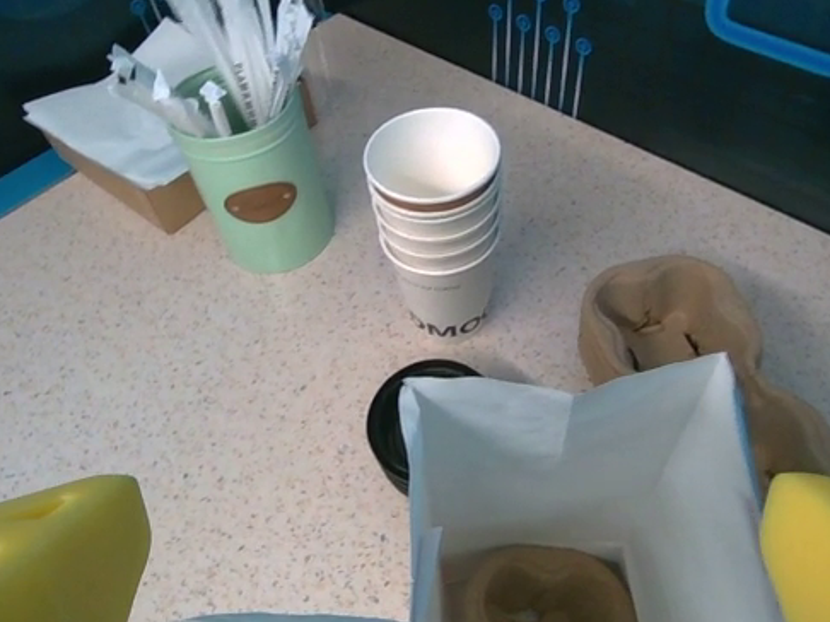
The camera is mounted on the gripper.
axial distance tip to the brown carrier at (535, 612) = 7.8 inches
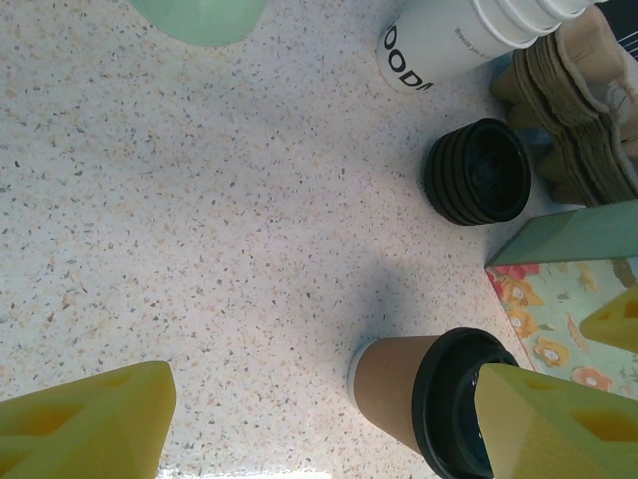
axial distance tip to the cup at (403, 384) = 4.0 inches
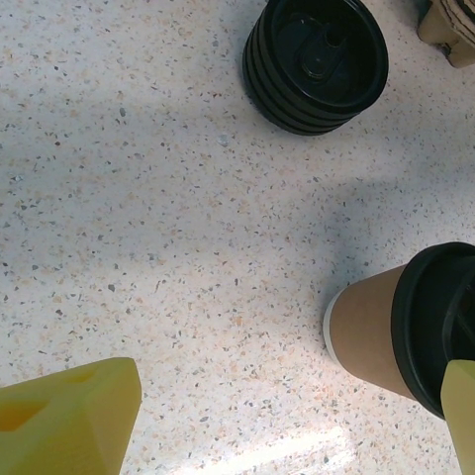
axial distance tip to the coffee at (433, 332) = 2.6 inches
